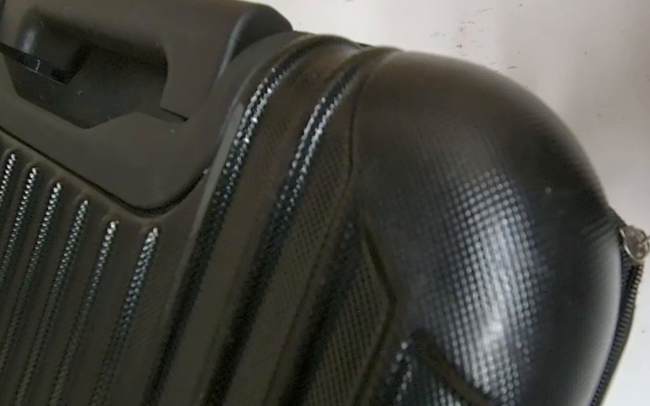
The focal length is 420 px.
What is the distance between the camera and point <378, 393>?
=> The depth is 7.5 cm.
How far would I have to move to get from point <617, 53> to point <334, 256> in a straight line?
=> It's about 26.6 cm.
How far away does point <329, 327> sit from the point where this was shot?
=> Around 8.3 cm.
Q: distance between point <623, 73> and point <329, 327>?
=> Best guess: 26.8 cm.
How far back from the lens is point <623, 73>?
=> 24.9 cm from the camera.
